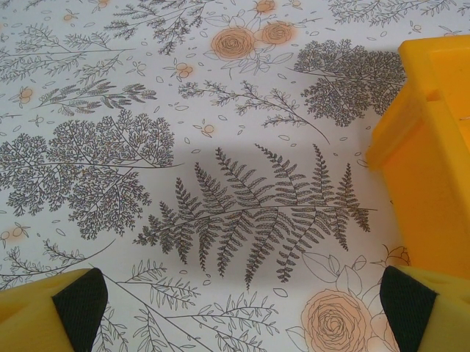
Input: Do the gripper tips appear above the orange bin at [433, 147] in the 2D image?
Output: no
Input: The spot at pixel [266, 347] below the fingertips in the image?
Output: yes
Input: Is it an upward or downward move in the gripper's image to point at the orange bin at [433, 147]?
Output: up
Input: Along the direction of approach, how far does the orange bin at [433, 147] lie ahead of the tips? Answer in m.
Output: 0.064
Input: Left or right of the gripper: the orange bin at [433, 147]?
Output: right
